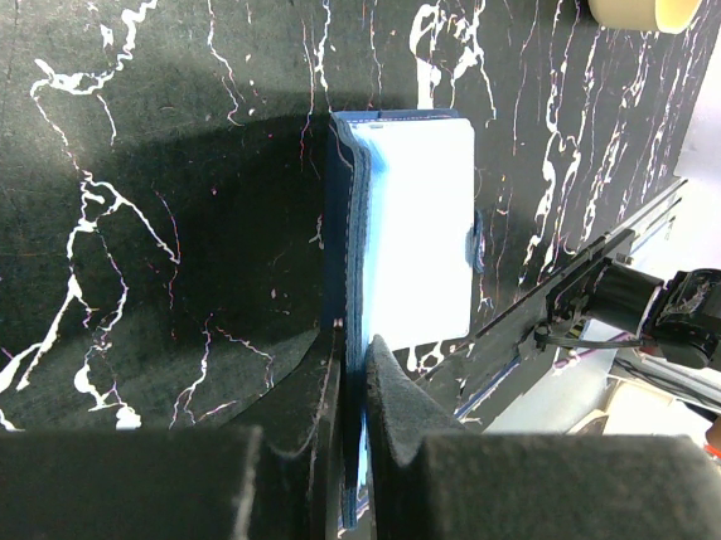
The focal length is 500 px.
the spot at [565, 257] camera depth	444 millimeters.
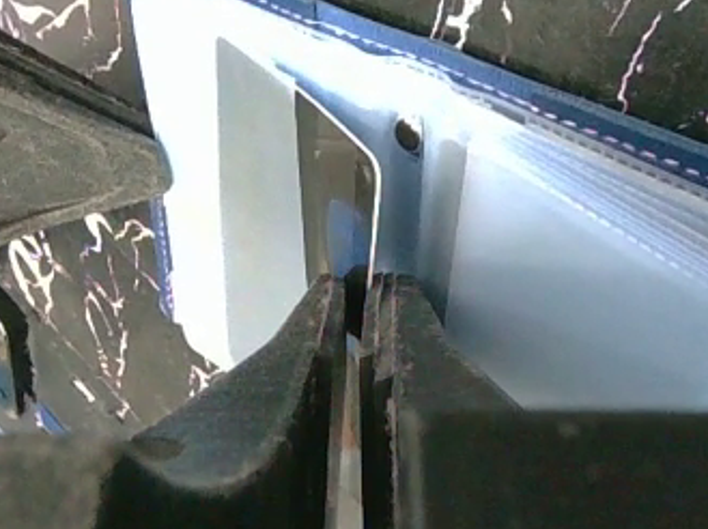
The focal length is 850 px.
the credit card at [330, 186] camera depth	150 millimeters.
